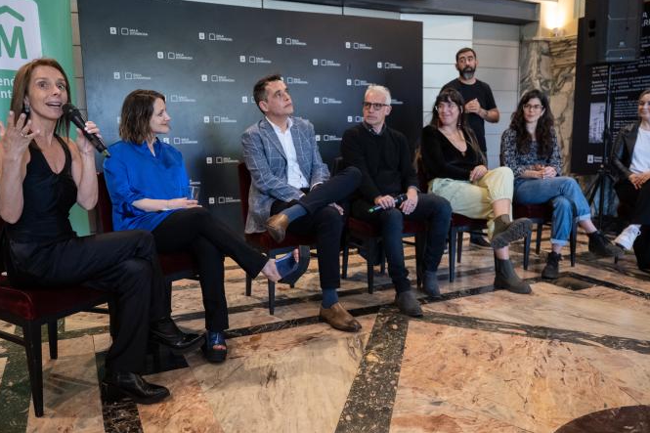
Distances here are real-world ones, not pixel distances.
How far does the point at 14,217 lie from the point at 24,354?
923 millimetres

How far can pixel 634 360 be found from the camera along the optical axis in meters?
2.14

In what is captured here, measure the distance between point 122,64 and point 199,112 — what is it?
682mm

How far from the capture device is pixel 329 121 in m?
4.87

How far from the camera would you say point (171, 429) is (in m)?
1.72

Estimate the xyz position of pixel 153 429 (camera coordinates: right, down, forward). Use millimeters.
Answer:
(-566, 705, 1727)

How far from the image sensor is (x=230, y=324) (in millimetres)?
2685

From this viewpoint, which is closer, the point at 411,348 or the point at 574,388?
the point at 574,388

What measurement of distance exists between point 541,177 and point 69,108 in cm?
287

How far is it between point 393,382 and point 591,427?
69 centimetres

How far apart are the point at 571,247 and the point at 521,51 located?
136 inches

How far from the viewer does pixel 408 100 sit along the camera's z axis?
17.0ft

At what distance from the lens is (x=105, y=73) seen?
402 cm

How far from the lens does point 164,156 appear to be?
7.92ft

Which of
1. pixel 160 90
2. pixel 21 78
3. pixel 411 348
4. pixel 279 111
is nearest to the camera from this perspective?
pixel 21 78

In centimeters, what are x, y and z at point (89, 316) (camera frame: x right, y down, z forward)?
(-130, 55, 290)

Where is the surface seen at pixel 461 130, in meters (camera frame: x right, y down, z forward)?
(0.92, -0.58, 3.48)

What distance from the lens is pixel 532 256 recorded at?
4.00 metres

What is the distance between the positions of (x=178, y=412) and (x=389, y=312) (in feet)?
4.27

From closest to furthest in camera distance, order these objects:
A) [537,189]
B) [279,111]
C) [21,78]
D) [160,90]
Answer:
1. [21,78]
2. [279,111]
3. [537,189]
4. [160,90]

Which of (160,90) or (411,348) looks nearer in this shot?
(411,348)

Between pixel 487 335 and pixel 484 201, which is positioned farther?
pixel 484 201

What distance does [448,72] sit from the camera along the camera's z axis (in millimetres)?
5524
